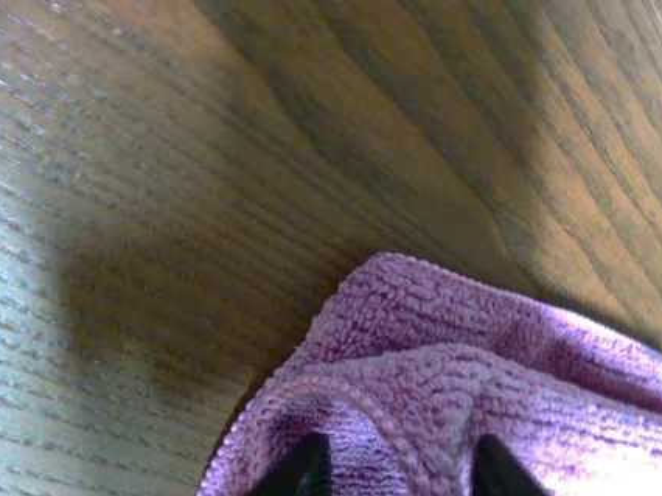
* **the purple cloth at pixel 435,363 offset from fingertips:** 0.9 centimeters right, then 1.2 centimeters up, then 1.4 centimeters forward
